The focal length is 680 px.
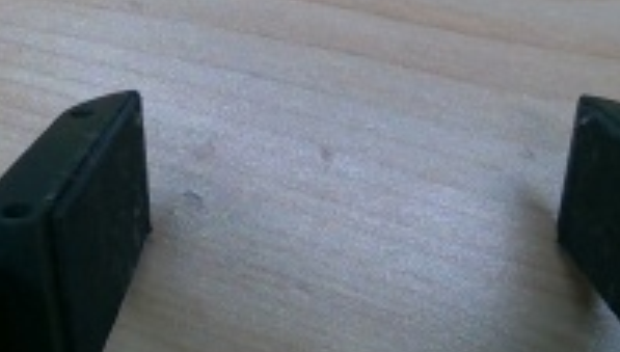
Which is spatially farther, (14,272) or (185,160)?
(185,160)

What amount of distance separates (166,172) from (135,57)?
2.3cm

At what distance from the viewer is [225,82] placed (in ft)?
0.381

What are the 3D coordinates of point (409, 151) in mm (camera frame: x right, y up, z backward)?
(16, 4, -112)

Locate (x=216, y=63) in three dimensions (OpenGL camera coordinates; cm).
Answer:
(-1.6, 2.0, -11.8)

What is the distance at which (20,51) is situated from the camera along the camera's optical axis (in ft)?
0.388

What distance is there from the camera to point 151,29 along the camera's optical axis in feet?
0.396

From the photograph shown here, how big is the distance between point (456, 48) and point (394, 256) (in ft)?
0.133

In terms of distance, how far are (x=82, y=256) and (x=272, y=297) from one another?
0.130 feet

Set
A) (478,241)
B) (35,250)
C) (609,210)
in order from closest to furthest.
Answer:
1. (35,250)
2. (609,210)
3. (478,241)

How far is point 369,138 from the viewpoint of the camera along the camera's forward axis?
11.3 centimetres

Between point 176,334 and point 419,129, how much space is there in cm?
5.0

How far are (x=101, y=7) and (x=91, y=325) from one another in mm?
71

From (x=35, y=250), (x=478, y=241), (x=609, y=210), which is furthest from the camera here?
(x=478, y=241)

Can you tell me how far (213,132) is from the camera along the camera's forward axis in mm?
112

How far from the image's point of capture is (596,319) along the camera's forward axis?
0.332 ft

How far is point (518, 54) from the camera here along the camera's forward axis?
0.119m

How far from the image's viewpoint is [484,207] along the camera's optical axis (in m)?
0.108

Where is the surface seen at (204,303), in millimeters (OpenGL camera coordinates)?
(-16, -19, -101)

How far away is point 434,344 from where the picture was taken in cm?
10.0

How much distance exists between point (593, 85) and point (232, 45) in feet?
0.208

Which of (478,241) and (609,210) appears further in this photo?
(478,241)

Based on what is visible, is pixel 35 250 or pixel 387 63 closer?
pixel 35 250
